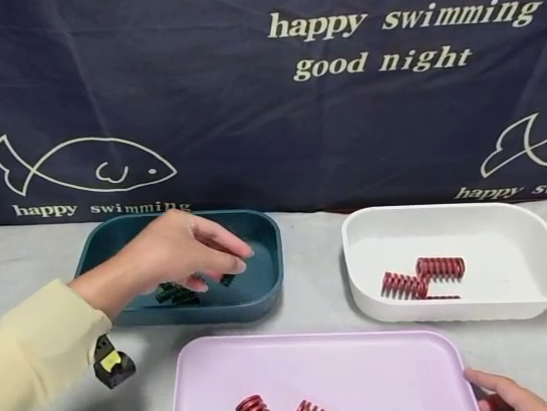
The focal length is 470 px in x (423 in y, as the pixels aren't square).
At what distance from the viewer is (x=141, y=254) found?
0.38 metres

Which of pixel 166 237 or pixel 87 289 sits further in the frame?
pixel 166 237

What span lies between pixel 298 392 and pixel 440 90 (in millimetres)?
395

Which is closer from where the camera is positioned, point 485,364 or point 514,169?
point 485,364

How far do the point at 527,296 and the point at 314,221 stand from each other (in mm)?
278

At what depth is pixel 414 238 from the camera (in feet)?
1.99

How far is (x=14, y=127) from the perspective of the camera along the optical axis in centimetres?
55.7

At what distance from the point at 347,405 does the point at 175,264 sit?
24.4 cm

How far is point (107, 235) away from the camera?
579 mm

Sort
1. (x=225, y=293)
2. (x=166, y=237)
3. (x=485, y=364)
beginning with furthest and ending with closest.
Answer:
(x=225, y=293)
(x=485, y=364)
(x=166, y=237)

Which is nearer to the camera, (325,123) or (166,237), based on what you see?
(166,237)

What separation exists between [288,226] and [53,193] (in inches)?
13.19

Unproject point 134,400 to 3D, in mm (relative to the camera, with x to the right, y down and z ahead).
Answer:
(-149, 232, 482)

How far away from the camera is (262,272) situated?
0.61 m

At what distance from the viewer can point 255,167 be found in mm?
608

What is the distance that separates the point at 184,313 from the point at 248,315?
7.4 centimetres

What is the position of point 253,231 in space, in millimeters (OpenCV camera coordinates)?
(-27, 38, 626)

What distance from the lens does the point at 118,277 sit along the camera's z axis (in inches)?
14.32

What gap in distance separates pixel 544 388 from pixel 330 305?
9.31 inches

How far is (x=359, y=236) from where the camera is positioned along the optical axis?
0.61 metres

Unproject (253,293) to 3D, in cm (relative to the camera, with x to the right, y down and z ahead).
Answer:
(-2.6, 12.5, 59.3)

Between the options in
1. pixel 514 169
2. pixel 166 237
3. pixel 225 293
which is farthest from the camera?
pixel 514 169

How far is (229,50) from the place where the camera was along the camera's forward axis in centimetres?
48.1
